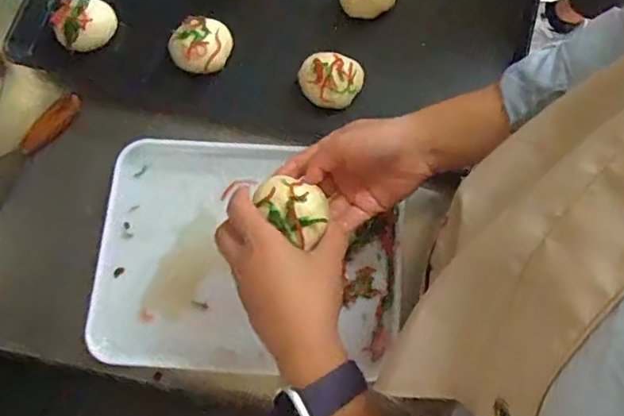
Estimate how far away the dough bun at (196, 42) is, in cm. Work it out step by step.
Edges: (167, 46), (233, 46)
Physical size ≈ 7.7 cm
Apparent size = 233 − 167 = 66 px
Focal length ≈ 580 px
Distance = focal length × physical size ÷ apparent size = 580 × 7.7 ÷ 66 = 67.7 cm
